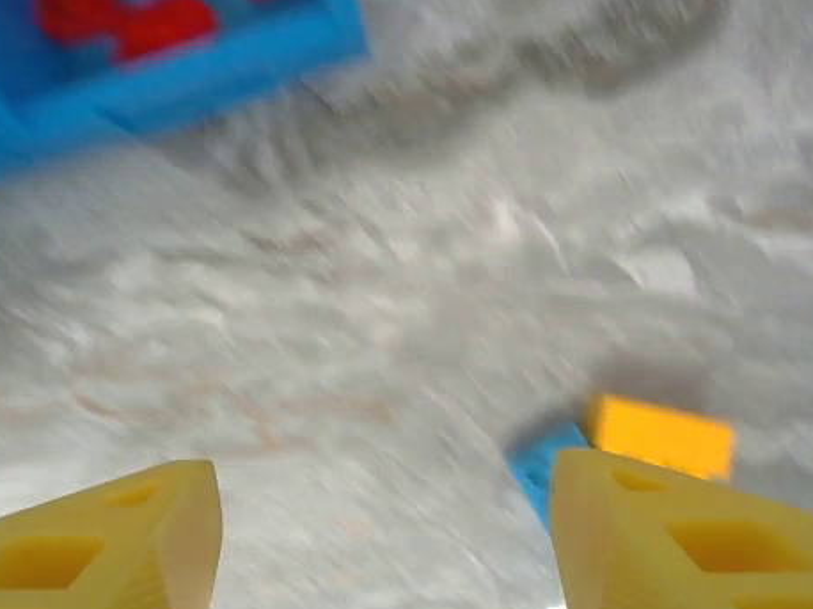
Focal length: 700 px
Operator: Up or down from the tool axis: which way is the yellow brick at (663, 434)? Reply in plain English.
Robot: Move down.
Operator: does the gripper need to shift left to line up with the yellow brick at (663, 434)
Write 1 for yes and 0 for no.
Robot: 0
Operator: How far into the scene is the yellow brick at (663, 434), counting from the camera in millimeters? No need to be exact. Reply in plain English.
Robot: Looks like 257 millimetres.
